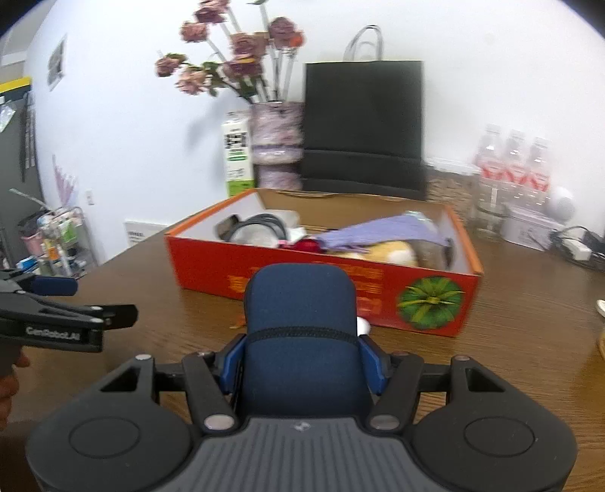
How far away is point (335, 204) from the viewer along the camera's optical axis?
1.476ft

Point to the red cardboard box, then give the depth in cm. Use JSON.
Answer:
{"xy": [378, 291], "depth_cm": 24.1}

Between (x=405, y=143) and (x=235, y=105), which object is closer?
(x=405, y=143)

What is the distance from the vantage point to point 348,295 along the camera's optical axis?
12.3 centimetres

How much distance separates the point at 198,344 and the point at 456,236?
308 mm

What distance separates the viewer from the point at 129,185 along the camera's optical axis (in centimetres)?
104.0

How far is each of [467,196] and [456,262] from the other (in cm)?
29.1

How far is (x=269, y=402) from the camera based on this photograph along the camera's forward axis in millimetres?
96

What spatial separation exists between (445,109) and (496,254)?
1.138 ft

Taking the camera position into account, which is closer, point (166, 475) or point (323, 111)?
point (166, 475)

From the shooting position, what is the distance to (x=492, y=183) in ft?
1.49

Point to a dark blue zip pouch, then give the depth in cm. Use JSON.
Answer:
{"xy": [300, 313], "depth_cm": 11.3}

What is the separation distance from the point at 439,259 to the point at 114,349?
0.41 metres

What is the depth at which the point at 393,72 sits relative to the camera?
16.32 inches

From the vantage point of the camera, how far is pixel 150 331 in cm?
26.2

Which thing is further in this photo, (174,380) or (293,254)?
(293,254)

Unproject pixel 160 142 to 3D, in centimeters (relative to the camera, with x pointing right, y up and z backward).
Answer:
(-53.1, 48.4, -86.5)

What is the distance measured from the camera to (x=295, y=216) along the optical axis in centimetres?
44.5

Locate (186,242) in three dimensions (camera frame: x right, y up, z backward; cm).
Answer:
(-12.8, 3.4, -28.8)
